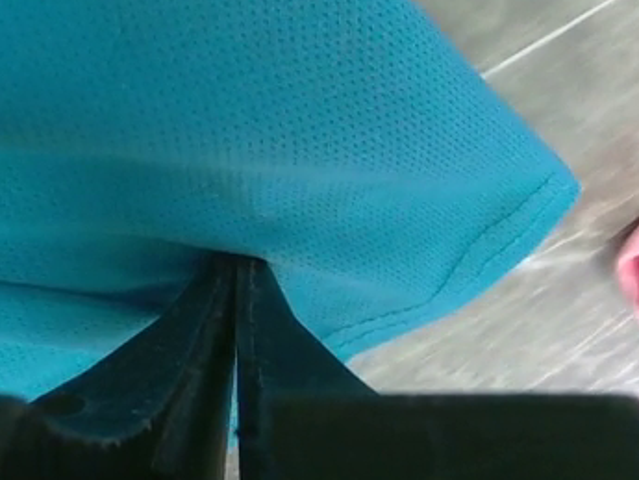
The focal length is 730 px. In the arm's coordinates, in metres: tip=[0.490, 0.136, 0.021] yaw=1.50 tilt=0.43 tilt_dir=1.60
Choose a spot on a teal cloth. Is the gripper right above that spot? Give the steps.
Teal cloth: at (15, 41)
Where the gripper would land: (236, 266)
Offset right in the picture ≈ -0.029 m
Offset up in the picture ≈ 0.066 m
Picture right, in the arm's axes = (cos(yaw), sin(yaw)) = (cos(1.50), sin(1.50)) = (0.071, 0.997)
Picture up, in the arm's axes = (-sin(yaw), cos(yaw)) = (-0.997, 0.071)
Move = offset right * picture right + offset up * picture up = -0.029 * (0.071, 0.997) + 0.066 * (-0.997, 0.071) = (-0.068, -0.024) m
Goal = tip + move = (0.490, 0.136) + (-0.068, -0.024) = (0.422, 0.112) m
Distance to move = sqrt((-0.068)^2 + (-0.024)^2) = 0.072 m
Lined up (within 0.02 m)? 0.072 >= 0.02, so no
